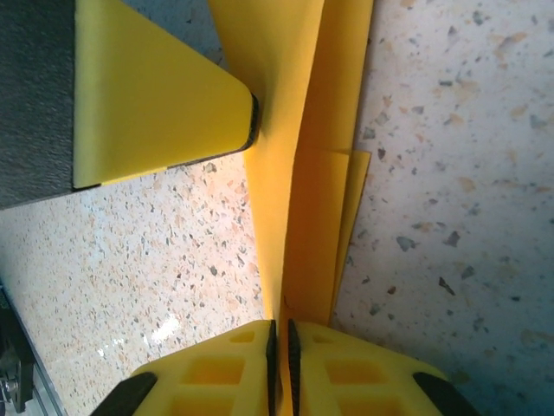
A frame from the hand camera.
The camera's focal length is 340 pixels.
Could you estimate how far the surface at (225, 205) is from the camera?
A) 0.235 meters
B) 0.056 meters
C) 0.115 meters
C
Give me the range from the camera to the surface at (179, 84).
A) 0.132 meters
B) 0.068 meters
B
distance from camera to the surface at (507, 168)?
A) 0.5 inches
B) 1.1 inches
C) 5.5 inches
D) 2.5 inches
D
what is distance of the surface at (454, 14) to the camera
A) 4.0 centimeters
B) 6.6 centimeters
B
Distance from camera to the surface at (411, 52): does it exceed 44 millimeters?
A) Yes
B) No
A
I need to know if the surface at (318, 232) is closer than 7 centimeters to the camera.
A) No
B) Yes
A
